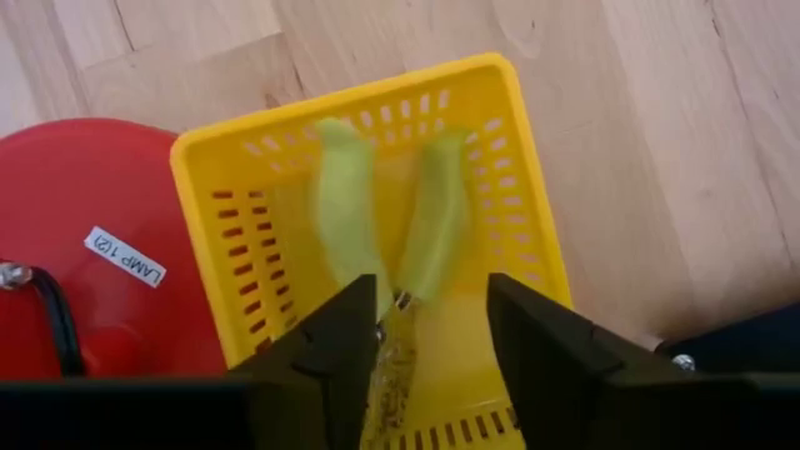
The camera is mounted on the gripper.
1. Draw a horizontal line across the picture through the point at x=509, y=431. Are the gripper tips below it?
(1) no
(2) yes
(1)
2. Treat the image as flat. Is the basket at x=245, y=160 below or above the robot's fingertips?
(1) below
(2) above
(2)
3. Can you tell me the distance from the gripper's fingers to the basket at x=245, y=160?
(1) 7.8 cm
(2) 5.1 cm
(1)
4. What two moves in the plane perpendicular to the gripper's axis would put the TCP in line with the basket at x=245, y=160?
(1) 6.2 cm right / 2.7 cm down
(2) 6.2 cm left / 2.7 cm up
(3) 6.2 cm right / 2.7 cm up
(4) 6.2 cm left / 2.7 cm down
(2)
